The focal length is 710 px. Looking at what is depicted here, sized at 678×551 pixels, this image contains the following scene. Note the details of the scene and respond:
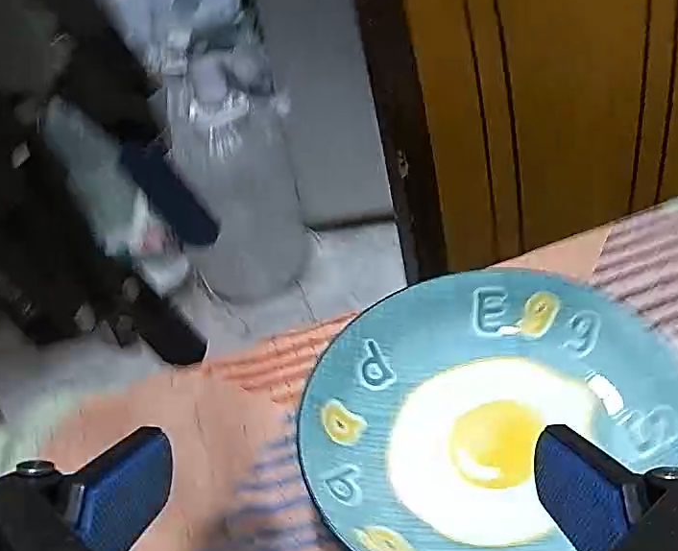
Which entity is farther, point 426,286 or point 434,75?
point 434,75

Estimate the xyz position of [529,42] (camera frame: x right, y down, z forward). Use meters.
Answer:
(0.167, -0.205, 0.593)

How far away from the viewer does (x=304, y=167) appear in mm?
1509

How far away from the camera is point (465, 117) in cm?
60.9

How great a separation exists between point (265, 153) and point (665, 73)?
87.4cm

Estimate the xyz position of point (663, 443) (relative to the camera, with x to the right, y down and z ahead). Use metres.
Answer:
(0.159, 0.083, 0.321)

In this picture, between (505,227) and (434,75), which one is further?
(505,227)

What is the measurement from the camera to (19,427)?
1.326 ft

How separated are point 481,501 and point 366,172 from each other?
4.176ft

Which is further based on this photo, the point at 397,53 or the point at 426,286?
the point at 397,53

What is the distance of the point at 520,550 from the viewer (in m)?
0.31

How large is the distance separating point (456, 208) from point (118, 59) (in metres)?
0.44

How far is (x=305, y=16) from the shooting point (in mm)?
1289

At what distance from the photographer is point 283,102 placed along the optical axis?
1.40 meters

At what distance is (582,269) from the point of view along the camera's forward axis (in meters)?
0.44

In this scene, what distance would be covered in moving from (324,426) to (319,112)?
1.15m

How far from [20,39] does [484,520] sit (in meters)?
0.28

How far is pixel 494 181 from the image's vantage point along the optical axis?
2.142 ft

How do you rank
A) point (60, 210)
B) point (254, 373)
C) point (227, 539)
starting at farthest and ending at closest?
1. point (254, 373)
2. point (227, 539)
3. point (60, 210)

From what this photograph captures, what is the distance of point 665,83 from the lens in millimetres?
626

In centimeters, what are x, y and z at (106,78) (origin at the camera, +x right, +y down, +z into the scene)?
(-8.6, -7.3, 24.8)

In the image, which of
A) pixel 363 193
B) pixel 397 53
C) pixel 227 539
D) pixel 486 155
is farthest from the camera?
pixel 363 193

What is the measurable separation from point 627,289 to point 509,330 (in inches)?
3.57
